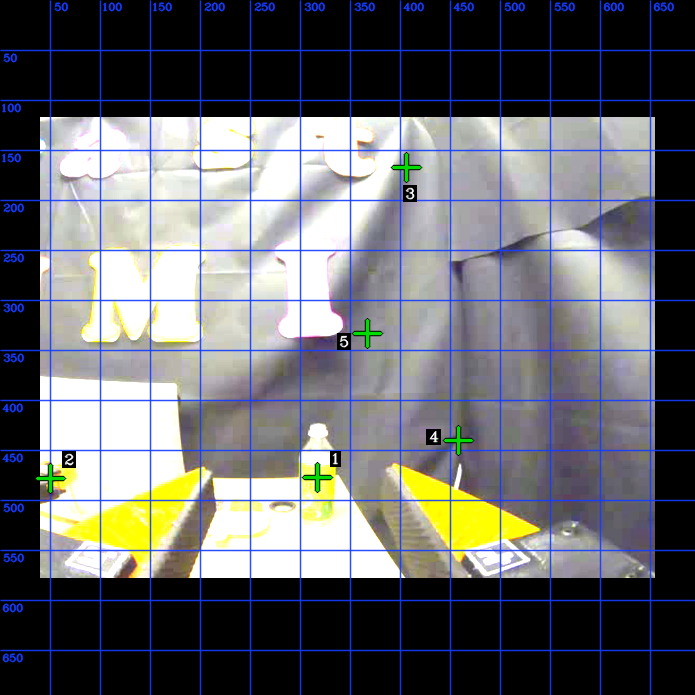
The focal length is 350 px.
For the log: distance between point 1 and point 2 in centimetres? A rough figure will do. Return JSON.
{"result_cm": 41}
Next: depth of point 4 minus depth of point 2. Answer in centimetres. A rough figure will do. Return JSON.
{"result_cm": 65}
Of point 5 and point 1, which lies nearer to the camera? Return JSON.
{"result": "point 1"}
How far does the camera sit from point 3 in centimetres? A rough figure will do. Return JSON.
{"result_cm": 94}
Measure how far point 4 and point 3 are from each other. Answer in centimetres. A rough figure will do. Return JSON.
{"result_cm": 96}
